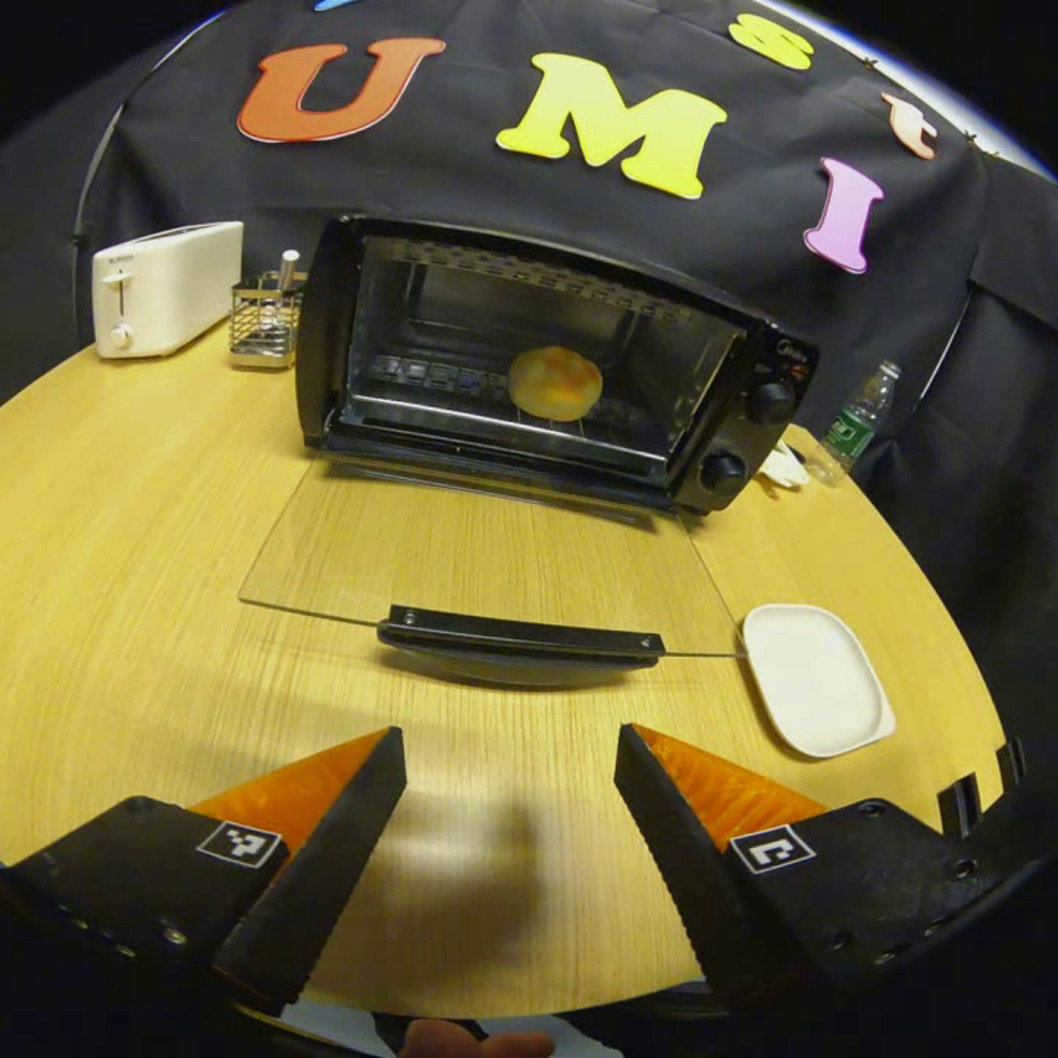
How distant is the round golden bun located at x=554, y=382 from the dark handle located at x=522, y=639, in inches?
=> 7.5
How broad is the round golden bun located at x=554, y=382, in inches?
=> 2.5
If I'm looking through this camera, how far away is the round golden bun located at x=554, y=382, in inches?
=> 11.5
What depth would a depth sensor at the camera report for the dark handle located at x=522, y=639, in inches?
=> 7.8
